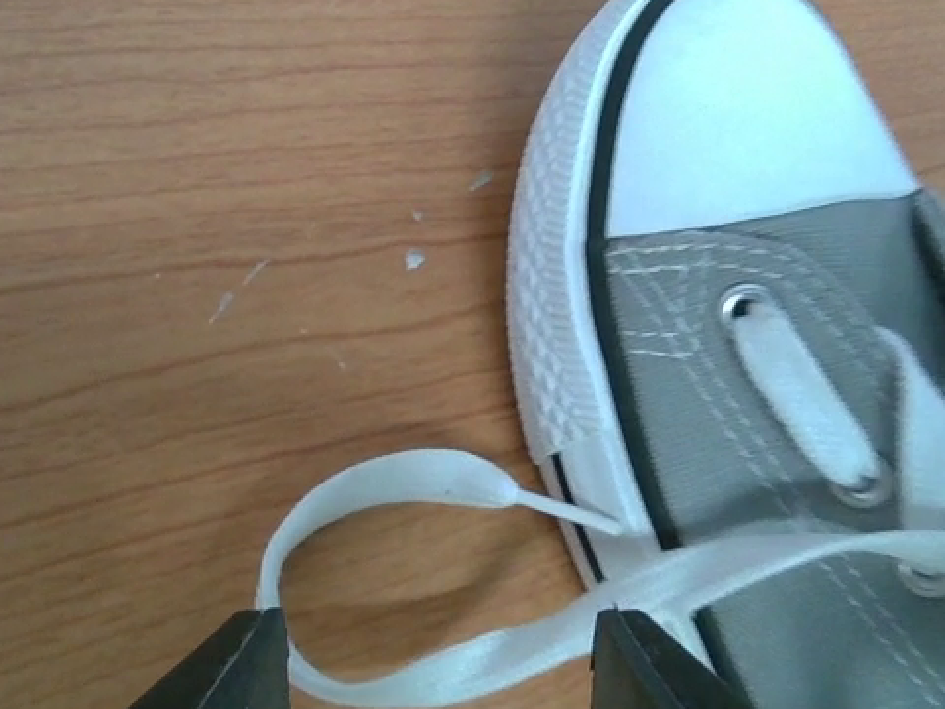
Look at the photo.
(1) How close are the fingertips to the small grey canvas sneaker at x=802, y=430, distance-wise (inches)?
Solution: Approximately 2.7 in.
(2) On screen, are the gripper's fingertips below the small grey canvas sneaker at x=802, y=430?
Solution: Yes.
